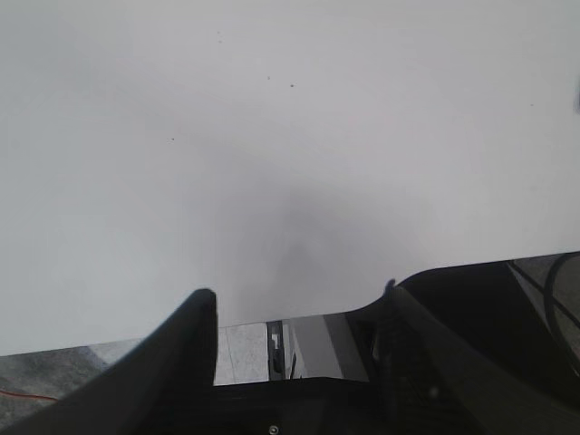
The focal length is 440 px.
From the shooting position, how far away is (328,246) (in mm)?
304

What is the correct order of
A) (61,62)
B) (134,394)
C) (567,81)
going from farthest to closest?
(567,81) → (61,62) → (134,394)

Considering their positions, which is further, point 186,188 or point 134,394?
point 186,188

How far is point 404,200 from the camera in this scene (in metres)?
0.301

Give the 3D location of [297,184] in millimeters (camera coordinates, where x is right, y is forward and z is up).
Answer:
(5, 293, 12)

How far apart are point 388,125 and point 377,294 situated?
118mm

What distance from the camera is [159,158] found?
0.925 feet

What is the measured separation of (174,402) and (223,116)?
218 mm

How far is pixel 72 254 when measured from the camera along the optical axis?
0.956 feet

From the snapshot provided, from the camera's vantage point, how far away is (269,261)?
303mm

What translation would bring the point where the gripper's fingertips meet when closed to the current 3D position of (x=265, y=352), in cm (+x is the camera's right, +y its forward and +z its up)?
(-5.7, 85.4, -29.4)

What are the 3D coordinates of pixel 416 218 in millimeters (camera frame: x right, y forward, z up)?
(86, 304, -11)

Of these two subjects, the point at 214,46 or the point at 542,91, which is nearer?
the point at 214,46

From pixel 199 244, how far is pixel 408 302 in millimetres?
207

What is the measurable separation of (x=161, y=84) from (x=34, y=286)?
0.514ft

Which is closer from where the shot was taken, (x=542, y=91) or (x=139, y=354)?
(x=139, y=354)

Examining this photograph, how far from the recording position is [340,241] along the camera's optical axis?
304mm

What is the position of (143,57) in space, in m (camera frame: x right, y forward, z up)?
(-0.088, 0.268, 0.087)

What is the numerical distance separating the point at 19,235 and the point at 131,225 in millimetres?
70

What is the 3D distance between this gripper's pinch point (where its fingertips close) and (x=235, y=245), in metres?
0.182

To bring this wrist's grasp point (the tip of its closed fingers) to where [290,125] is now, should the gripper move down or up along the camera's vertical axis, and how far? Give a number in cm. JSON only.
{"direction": "up", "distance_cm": 8.1}

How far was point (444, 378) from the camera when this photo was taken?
0.077 metres

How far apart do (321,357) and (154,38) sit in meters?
0.514

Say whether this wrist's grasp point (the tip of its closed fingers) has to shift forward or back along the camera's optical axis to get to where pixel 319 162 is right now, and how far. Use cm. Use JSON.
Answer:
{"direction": "forward", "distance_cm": 17.0}

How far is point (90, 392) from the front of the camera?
0.237ft

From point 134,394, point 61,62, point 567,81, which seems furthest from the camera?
point 567,81

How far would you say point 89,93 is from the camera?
10.66 inches
